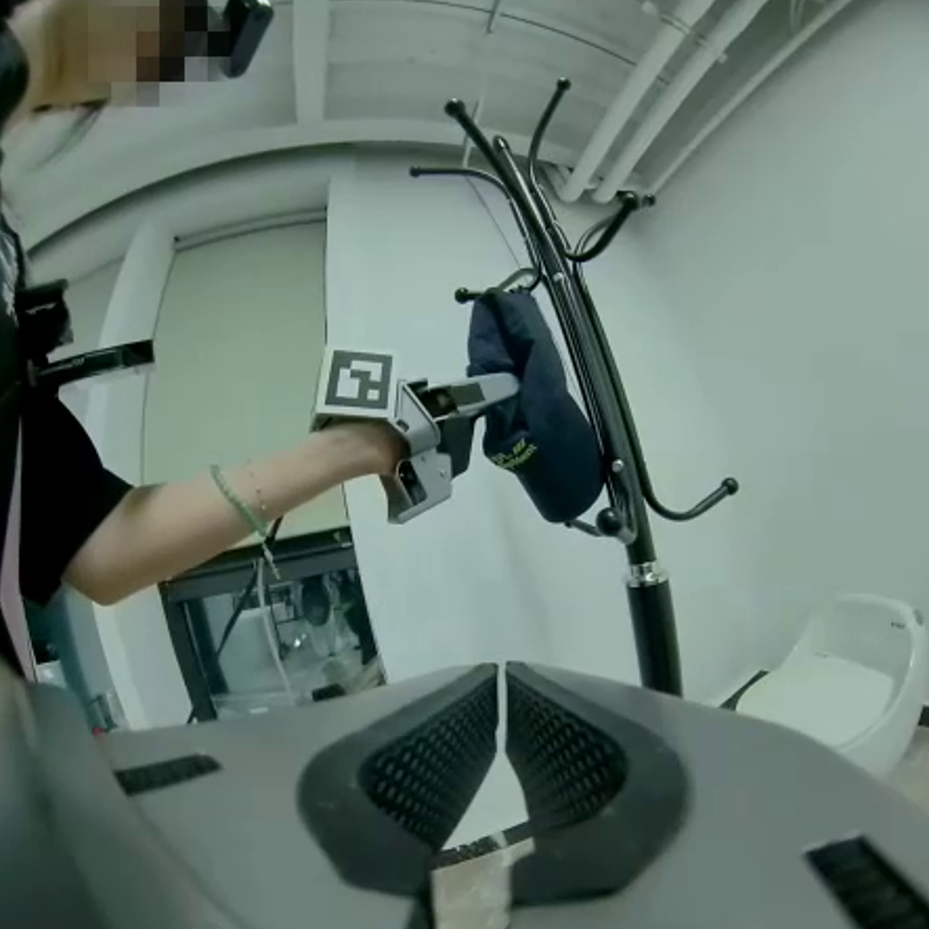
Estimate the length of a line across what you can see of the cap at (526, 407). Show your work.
Physical span ≈ 9.7 cm
Edge pixels: (485, 425), (568, 389)
Apparent span = √((568 − 485)² + (425 − 389)²) = 90 px
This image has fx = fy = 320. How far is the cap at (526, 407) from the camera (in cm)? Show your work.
Distance = focal length × physical span ÷ apparent span = 320 × 9.7 ÷ 90 = 34.5 cm
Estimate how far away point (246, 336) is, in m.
0.897
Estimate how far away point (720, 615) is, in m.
1.114
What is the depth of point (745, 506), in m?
1.216
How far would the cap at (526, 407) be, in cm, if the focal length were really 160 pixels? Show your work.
Distance = focal length × physical span ÷ apparent span = 160 × 9.7 ÷ 90 = 17.2 cm
